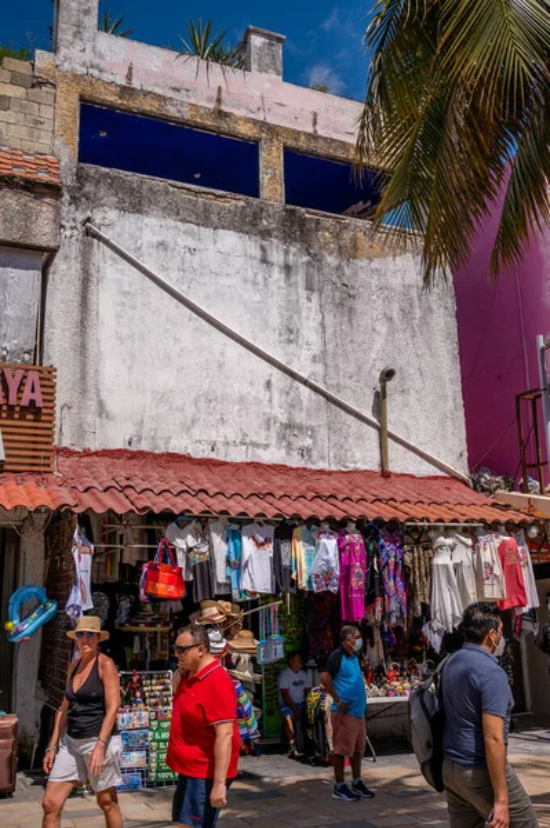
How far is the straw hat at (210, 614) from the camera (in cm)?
916.4
